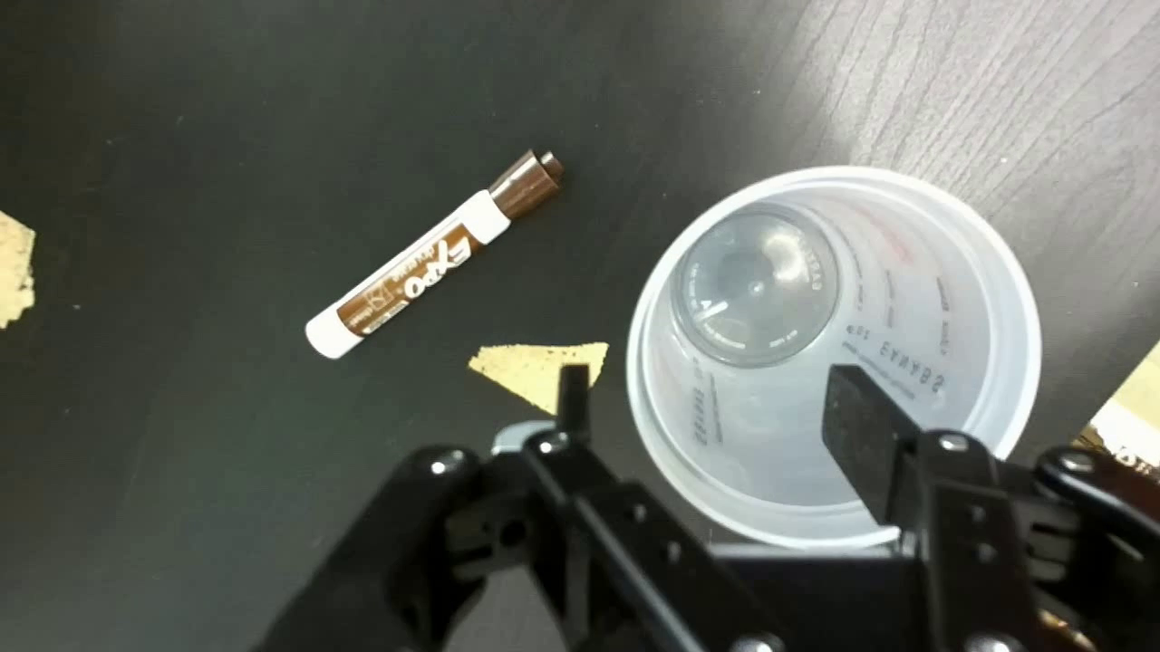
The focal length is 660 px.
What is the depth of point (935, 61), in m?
0.238
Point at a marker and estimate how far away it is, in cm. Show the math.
Position in the image: (388, 291)
Edges: (314, 347), (556, 160)
Size in the image = √((556 − 314)² + (347 − 160)²) = 306 px
Real size ≈ 12.3 cm
Distance = focal length × real size ÷ size in the image = 660 × 12.3 ÷ 306 = 26.5 cm
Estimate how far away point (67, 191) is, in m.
0.279
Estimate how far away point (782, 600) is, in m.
0.087
